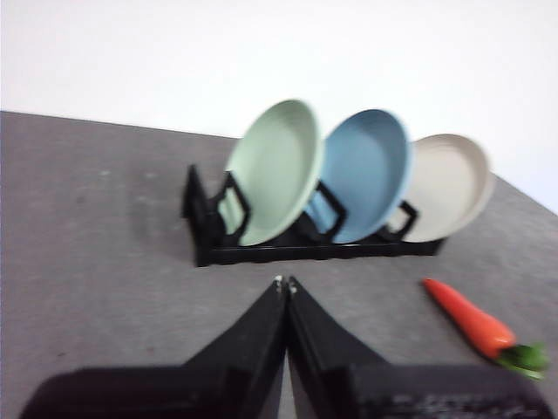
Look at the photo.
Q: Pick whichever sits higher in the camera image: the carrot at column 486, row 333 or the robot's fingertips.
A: The robot's fingertips
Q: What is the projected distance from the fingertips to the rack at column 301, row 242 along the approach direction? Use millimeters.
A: 407 millimetres
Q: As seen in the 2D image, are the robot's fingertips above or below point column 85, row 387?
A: Above
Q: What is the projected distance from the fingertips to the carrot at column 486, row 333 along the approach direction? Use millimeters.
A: 282 millimetres
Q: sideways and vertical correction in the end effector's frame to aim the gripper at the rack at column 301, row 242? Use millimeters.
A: Right 23 millimetres and down 173 millimetres
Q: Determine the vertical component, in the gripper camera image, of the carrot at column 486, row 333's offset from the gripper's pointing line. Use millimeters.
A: Down 235 millimetres
